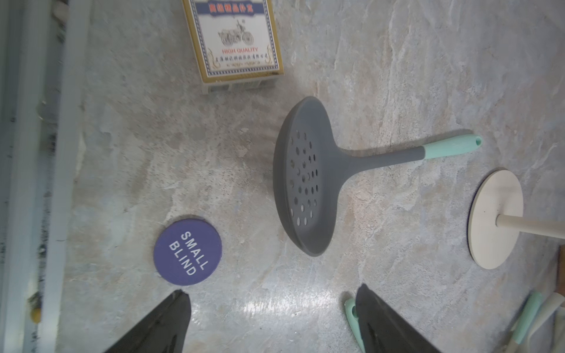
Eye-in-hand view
What lateral correction lines the TCP up with the card box located at (x=232, y=40), in cm?
=> 2.8 cm left
How far ahead of your fingertips is the card box located at (x=232, y=40), counting only the way the gripper faces, in cm?
=> 9.7 cm
Need to align with the dark grey skimmer located at (x=305, y=177): what's my horizontal and vertical correction, in cm?
=> 2.2 cm right, then 2.9 cm up
what is distance of the dark grey skimmer located at (x=305, y=177) to the camera
Measure in cm.
=> 14.0 cm
